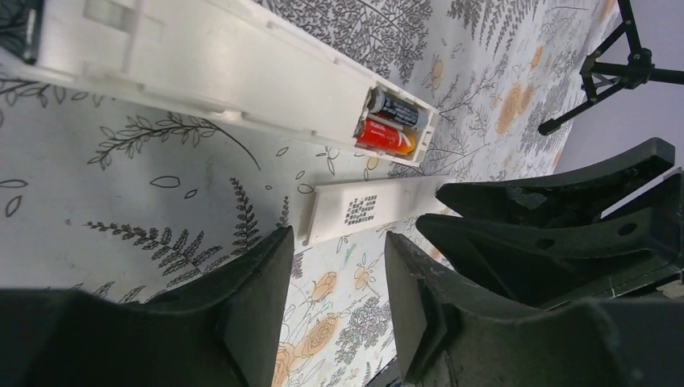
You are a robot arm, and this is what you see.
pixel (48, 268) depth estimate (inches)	4
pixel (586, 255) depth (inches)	6
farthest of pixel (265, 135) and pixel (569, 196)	pixel (569, 196)
